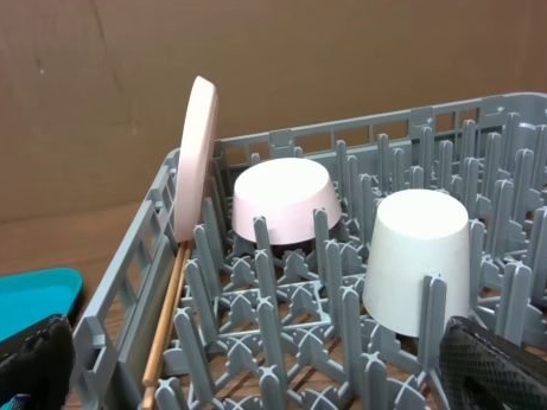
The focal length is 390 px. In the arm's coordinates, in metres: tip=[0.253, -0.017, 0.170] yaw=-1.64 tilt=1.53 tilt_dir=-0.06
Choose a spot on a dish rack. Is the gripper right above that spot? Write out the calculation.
Dish rack: pixel (528, 154)
Spot straight below the gripper: below the image
Gap right in the image ≈ 0.280 m
Gap up in the image ≈ 0.325 m
Image right, in the arm's axes = (cos(yaw), sin(yaw)) = (cos(-1.64), sin(-1.64)) = (-0.069, -0.998)
Image up, in the arm's axes = (-sin(yaw), cos(yaw)) = (0.998, -0.069)
Move = gap right · image right + gap up · image up = 0.280 · (-0.069, -0.998) + 0.325 · (0.998, -0.069) = (0.305, -0.302) m
Goal = tip + move = (0.253, -0.017) + (0.305, -0.302) = (0.558, -0.319) m
Length of the move = √(0.305² + (-0.302)²) = 0.429 m
Lined up (within 0.02 m)? 0.429 ≥ 0.02, so no
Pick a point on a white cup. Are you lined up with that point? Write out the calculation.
White cup: pixel (420, 238)
Spot straight below the gripper: below the image
Gap right in the image ≈ 0.091 m
Gap up in the image ≈ 0.132 m
Image right, in the arm's axes = (cos(yaw), sin(yaw)) = (cos(-1.64), sin(-1.64)) = (-0.069, -0.998)
Image up, in the arm's axes = (-sin(yaw), cos(yaw)) = (0.998, -0.069)
Move = gap right · image right + gap up · image up = 0.091 · (-0.069, -0.998) + 0.132 · (0.998, -0.069) = (0.125, -0.100) m
Goal = tip + move = (0.253, -0.017) + (0.125, -0.100) = (0.378, -0.117) m
Length of the move = √(0.125² + (-0.100)²) = 0.160 m
Lined up (within 0.02 m)? 0.160 ≥ 0.02, so no
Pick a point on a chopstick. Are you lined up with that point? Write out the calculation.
Chopstick: pixel (159, 345)
Spot straight below the gripper: below the image
Gap right in the image ≈ -0.099 m
Gap up in the image ≈ 0.139 m
Image right, in the arm's axes = (cos(yaw), sin(yaw)) = (cos(-1.64), sin(-1.64)) = (-0.069, -0.998)
Image up, in the arm's axes = (-sin(yaw), cos(yaw)) = (0.998, -0.069)
Move = gap right · image right + gap up · image up = -0.099 · (-0.069, -0.998) + 0.139 · (0.998, -0.069) = (0.146, 0.089) m
Goal = tip + move = (0.253, -0.017) + (0.146, 0.089) = (0.399, 0.072) m
Length of the move = √(0.146² + 0.089²) = 0.171 m
Lined up (within 0.02 m)? 0.171 ≥ 0.02, so no
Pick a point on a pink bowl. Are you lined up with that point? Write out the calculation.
Pink bowl: pixel (284, 189)
Spot straight below the gripper: below the image
Gap right in the image ≈ 0.011 m
Gap up in the image ≈ 0.271 m
Image right, in the arm's axes = (cos(yaw), sin(yaw)) = (cos(-1.64), sin(-1.64)) = (-0.069, -0.998)
Image up, in the arm's axes = (-sin(yaw), cos(yaw)) = (0.998, -0.069)
Move = gap right · image right + gap up · image up = 0.011 · (-0.069, -0.998) + 0.271 · (0.998, -0.069) = (0.270, -0.030) m
Goal = tip + move = (0.253, -0.017) + (0.270, -0.030) = (0.523, -0.047) m
Length of the move = √(0.270² + (-0.030)²) = 0.272 m
Lined up (within 0.02 m)? 0.272 ≥ 0.02, so no
